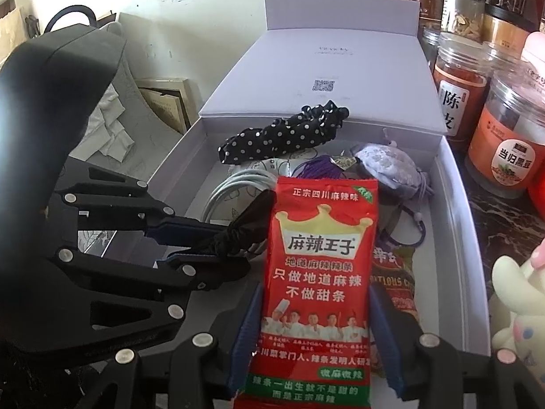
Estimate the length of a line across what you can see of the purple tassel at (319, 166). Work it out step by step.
True span ≈ 2.8 cm
Edges: (297, 166), (338, 166)
Span in pixels = 338 − 297 = 41 px
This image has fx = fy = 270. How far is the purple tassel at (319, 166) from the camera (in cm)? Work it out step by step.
Depth = focal length × true span ÷ span in pixels = 270 × 2.8 ÷ 41 = 18.4 cm
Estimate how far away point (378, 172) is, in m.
0.180
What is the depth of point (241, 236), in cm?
15.1
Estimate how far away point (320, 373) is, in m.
0.099
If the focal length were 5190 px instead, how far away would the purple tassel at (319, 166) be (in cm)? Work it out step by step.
Depth = focal length × true span ÷ span in pixels = 5190 × 2.8 ÷ 41 = 354.4 cm
